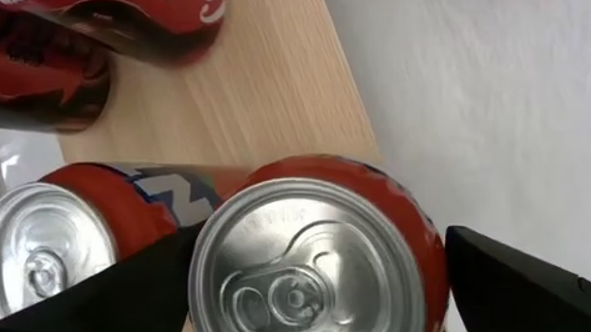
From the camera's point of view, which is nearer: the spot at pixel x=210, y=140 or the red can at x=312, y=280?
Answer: red can at x=312, y=280
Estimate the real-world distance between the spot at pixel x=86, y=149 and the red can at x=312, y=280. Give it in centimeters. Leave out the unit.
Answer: 21.8
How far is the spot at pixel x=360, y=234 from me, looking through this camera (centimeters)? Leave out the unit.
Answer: 8.5
